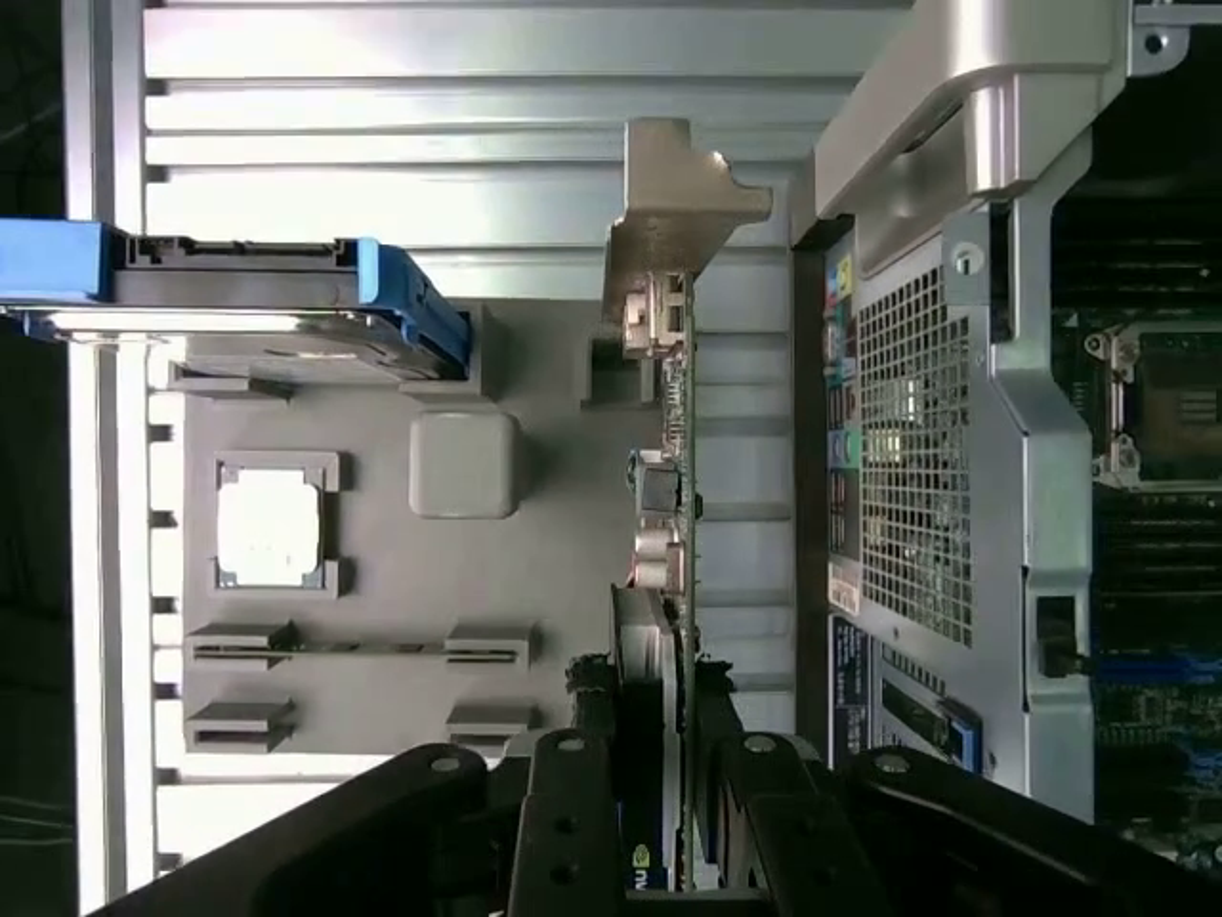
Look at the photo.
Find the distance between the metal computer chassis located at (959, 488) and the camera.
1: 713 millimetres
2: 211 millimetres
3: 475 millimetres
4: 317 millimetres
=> 2
